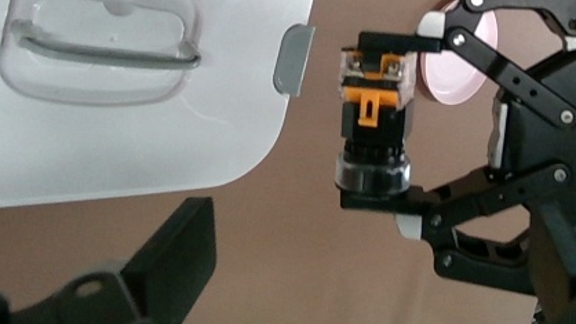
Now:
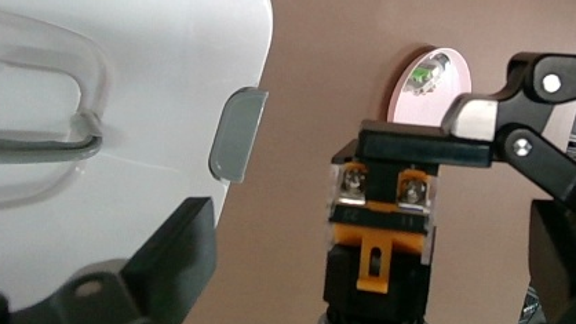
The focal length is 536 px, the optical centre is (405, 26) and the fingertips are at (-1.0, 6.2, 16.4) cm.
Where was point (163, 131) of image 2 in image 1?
[239, 55]
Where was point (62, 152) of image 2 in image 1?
[175, 64]
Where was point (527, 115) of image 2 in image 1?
[464, 20]
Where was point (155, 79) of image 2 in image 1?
[231, 17]
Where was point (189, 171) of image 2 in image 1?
[259, 85]
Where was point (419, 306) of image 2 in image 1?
[398, 138]
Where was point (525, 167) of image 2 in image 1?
[462, 53]
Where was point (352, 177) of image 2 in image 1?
[354, 60]
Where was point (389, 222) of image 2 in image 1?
[376, 85]
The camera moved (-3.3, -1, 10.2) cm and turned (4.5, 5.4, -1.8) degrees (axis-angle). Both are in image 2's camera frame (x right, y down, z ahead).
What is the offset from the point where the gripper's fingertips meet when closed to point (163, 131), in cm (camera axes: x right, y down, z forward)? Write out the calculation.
Same point in image 1: (239, 55)
Lens distortion: small
Corrected for the turn = (239, 55) rotated by (-4.5, -5.4, 1.8) degrees = (179, 93)
Shift in y = 93 - 131 = -38 px
Pixels from centre = 93 - 26 = 67 px
Depth = (focal length · move down - pixels from centre · move ahead) / shift = (536 · (-1) - 67 · 10.2) / (-38) = (-536 - 683.4) / (-38) = -1219.4 / (-38) = 32.1 cm
Right of the camera = (x - centre x) · depth / focal length = (163 - 405) · 32.1 / 536 = -14.5 cm
Down from the camera = (y - centre y) · depth / focal length = (131 - 26) · 32.1 / 536 = 6.3 cm
From the fingertips = (right, down, depth) - fingertips = (-14.5, 6.3, 32.1) - (-1.0, 6.2, 16.4) = (-13.5, 0.1, 15.7) cm
Would the fingertips close on that exact spot? no
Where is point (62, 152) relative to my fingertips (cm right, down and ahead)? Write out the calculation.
Same point in image 1: (175, 64)
Lens distortion: small
Corrected for the turn = (175, 64) rotated by (-4.5, -5.4, 1.8) degrees = (108, 101)
Shift in y = 101 - 152 = -51 px
Pixels from centre = 101 - 26 = 75 px
Depth = (focal length · move down - pixels from centre · move ahead) / shift = (536 · (-1) - 75 · 10.2) / (-51) = (-536 - 765) / (-51) = -1301 / (-51) = 25.5 cm
Right of the camera ≈ -16.5 cm
Down from the camera ≈ 6.1 cm
From the fingertips = (right, down, depth) - fingertips = (-16.5, 6.1, 25.5) - (-1.0, 6.2, 16.4) = (-15.5, -0.1, 9.1) cm
Would the fingertips close on that exact spot? no
